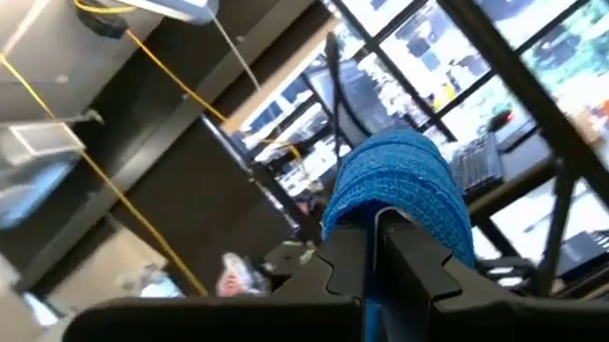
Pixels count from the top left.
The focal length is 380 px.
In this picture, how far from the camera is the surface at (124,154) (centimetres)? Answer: 387.0 cm
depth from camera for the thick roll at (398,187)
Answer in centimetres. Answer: 11.1 cm
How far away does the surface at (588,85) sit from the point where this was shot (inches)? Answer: 114.8 in
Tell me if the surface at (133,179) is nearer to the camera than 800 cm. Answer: Yes
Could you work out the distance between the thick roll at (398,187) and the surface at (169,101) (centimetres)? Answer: 389.1 cm
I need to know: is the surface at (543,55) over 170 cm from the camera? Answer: Yes
